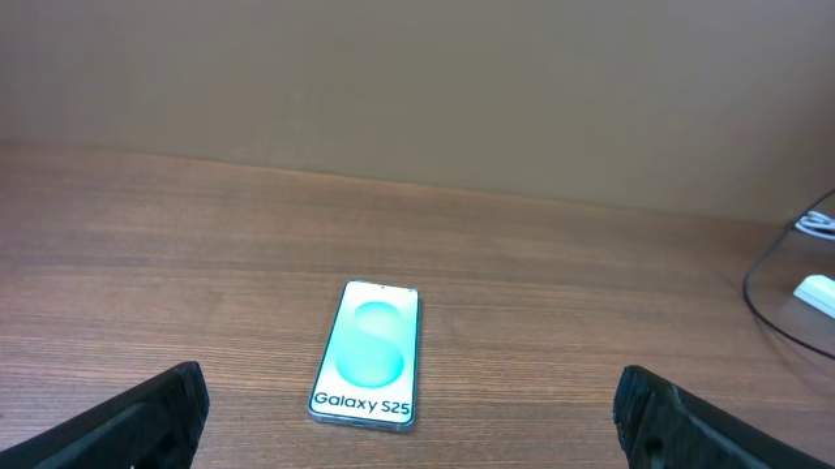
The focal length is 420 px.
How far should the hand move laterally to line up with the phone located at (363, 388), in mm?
37 mm to the left
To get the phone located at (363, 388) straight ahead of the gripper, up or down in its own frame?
Down
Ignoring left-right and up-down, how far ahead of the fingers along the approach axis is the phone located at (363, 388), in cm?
Approximately 14.3 cm
